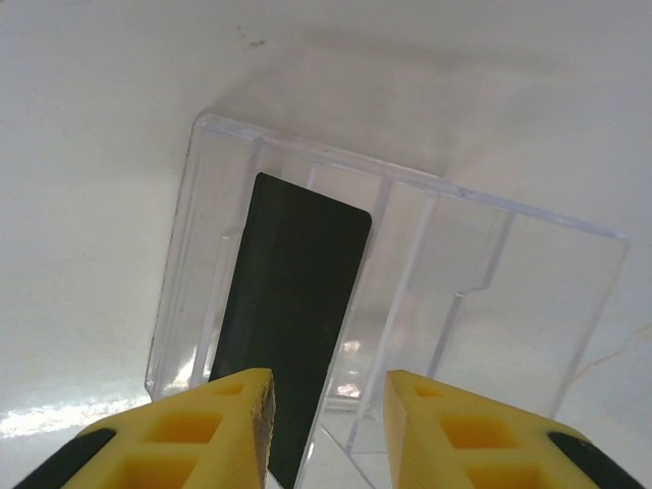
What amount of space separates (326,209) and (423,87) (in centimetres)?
6.8

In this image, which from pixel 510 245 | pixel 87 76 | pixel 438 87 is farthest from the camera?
pixel 510 245

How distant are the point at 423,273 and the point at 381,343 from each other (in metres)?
0.035

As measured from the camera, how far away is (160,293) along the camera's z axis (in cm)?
14.6

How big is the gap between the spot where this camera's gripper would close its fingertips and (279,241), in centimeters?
4.9

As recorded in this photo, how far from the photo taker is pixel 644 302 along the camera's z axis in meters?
0.199

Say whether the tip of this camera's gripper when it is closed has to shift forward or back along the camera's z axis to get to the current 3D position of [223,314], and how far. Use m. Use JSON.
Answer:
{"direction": "forward", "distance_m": 0.059}

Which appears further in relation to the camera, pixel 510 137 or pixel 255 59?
pixel 510 137

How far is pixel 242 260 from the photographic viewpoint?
142 mm

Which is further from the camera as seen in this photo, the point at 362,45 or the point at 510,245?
the point at 510,245

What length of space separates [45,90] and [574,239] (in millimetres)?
212

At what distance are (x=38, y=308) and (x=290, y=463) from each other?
0.102 metres

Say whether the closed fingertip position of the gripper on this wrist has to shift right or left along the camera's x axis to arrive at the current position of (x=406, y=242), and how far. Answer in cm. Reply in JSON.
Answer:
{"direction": "right", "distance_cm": 3.2}

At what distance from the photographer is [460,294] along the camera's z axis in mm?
174

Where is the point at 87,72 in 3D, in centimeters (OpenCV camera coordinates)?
(-7.3, -5.3, 12.2)

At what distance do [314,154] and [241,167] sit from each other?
0.086 feet

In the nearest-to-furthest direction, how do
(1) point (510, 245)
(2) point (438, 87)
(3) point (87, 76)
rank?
1. (3) point (87, 76)
2. (2) point (438, 87)
3. (1) point (510, 245)

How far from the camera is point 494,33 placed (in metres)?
0.146

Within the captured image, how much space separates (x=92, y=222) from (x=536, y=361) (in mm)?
202

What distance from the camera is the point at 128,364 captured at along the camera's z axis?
150mm

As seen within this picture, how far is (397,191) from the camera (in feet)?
0.508

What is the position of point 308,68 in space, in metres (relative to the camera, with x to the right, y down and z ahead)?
(-0.005, -0.060, 0.136)

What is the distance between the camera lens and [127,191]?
0.134 metres

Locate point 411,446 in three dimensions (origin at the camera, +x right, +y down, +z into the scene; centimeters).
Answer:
(1.5, 3.5, 6.8)

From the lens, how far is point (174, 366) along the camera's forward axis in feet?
0.505

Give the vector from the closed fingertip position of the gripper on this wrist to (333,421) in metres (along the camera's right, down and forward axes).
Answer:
(0.003, 0.045, 0.083)
